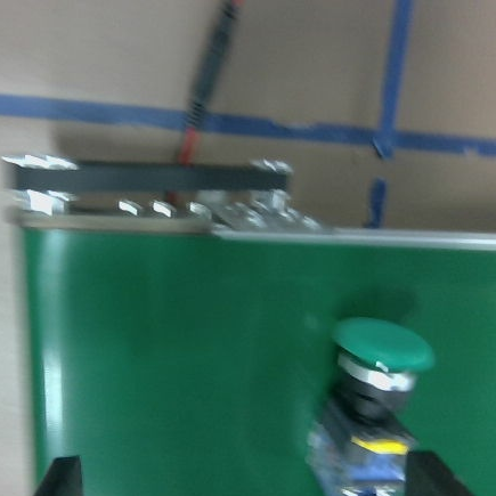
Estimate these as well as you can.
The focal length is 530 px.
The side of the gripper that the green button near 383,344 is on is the right.
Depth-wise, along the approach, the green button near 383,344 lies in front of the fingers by 70 mm.
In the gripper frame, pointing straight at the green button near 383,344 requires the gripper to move up.
